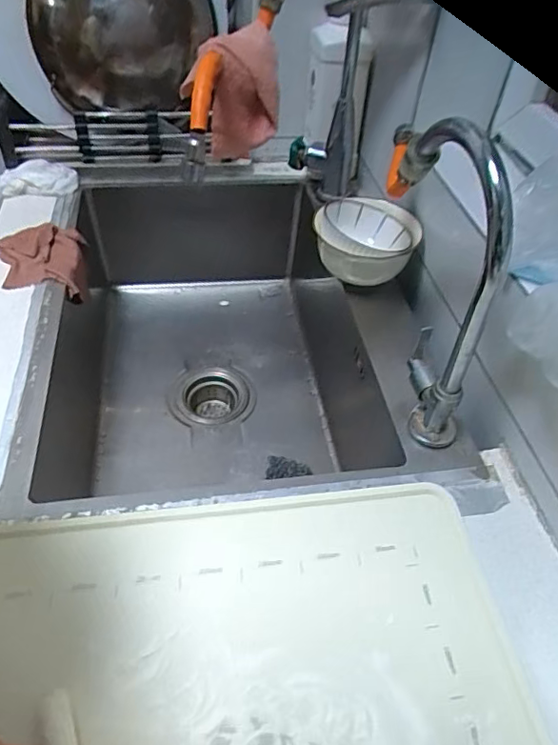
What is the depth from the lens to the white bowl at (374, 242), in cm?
70.4
